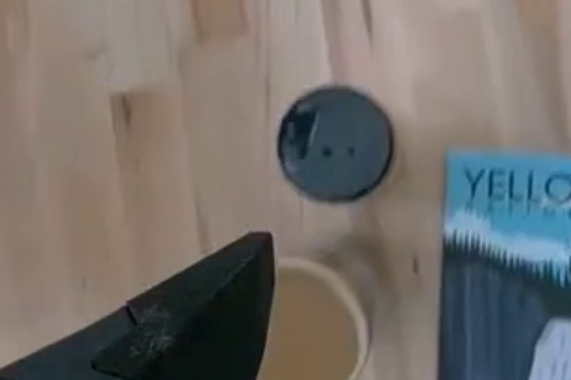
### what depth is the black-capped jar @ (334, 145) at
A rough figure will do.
22 centimetres

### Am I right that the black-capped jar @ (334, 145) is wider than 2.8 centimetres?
Yes

